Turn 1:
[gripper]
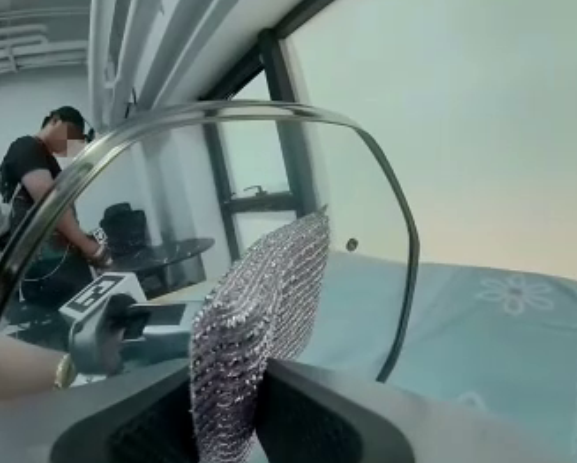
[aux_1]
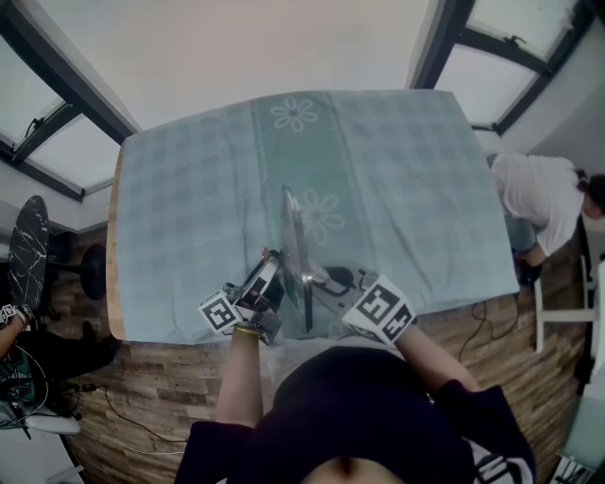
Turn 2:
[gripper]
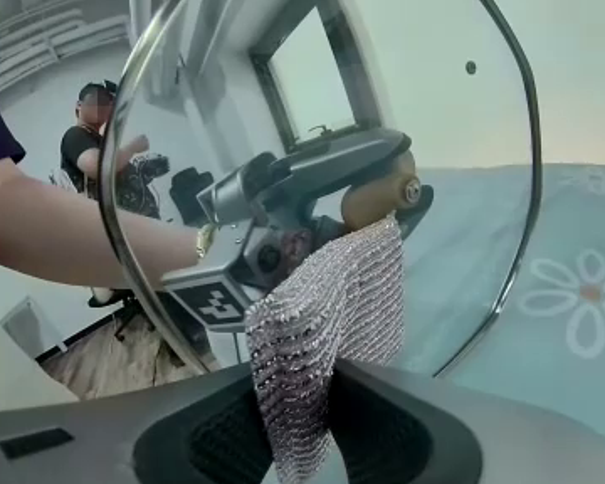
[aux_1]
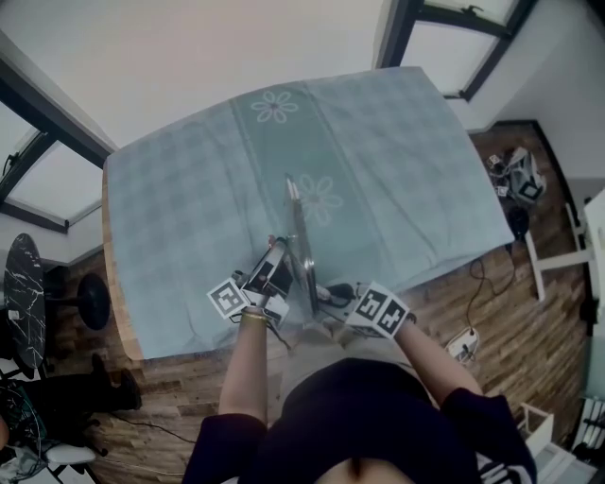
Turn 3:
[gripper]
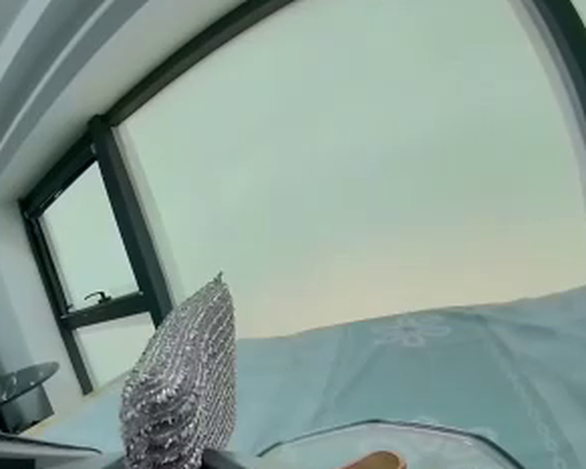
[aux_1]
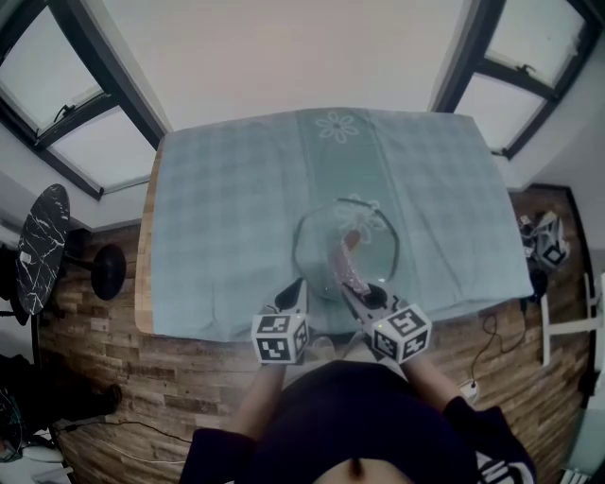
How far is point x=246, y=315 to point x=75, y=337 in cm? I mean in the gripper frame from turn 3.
Best guess: 129 centimeters.

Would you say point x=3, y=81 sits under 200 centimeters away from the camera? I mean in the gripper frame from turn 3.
Yes

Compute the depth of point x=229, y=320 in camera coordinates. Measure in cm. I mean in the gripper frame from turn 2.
Maybe 17 centimeters.

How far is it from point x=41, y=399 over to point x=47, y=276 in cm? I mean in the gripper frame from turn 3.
Close to 84 centimeters.

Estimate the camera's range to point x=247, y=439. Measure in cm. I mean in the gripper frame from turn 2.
Point x=247, y=439 sits about 7 centimeters away.

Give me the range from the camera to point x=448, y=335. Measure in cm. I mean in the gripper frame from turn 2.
Its depth is about 22 centimeters.

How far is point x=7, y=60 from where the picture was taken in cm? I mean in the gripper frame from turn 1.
It's roughly 141 centimeters from the lens.

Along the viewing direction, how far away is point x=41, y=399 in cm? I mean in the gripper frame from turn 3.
126 centimeters, roughly.

